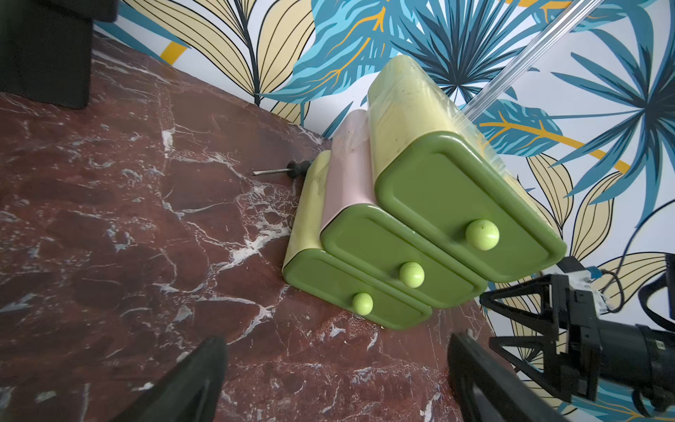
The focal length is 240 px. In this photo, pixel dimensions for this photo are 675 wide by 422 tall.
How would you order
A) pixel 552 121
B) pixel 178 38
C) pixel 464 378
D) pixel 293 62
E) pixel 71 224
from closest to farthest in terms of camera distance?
pixel 464 378 → pixel 71 224 → pixel 178 38 → pixel 293 62 → pixel 552 121

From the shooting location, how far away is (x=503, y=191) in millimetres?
172

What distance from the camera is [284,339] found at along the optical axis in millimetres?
244

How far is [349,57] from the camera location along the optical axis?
47.2 centimetres

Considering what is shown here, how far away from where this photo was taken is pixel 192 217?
0.837 feet

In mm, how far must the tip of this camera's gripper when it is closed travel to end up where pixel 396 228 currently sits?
122

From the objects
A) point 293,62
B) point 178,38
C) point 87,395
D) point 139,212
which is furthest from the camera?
point 293,62

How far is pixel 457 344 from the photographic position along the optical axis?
0.090 meters

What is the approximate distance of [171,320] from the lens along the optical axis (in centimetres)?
19.5

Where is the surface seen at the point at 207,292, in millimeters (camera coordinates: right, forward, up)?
(-122, 223, -73)

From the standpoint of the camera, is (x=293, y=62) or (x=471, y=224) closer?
(x=471, y=224)

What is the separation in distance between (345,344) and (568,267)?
31.2cm

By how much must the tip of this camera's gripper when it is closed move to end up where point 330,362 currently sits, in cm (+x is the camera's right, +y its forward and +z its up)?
(-0.7, 16.5, -10.7)

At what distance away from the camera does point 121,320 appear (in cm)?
17.7

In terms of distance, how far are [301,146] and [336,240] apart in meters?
0.308

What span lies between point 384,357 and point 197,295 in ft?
0.783

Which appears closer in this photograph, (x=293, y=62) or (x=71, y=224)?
(x=71, y=224)

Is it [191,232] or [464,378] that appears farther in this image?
[191,232]

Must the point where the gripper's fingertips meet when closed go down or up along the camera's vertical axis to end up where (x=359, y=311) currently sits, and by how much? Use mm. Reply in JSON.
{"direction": "down", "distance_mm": 55}

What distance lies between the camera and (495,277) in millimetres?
228

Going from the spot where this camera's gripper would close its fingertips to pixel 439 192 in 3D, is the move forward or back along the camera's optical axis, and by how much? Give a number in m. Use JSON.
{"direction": "forward", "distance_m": 0.082}

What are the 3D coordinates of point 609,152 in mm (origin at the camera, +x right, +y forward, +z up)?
(563, 486, 112)

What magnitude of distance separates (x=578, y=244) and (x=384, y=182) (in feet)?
1.923

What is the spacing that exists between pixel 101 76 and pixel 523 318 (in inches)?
21.75

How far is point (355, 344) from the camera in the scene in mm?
293

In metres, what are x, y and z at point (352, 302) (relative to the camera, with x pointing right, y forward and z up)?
(0.018, 0.274, -0.101)

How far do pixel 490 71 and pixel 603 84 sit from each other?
223mm
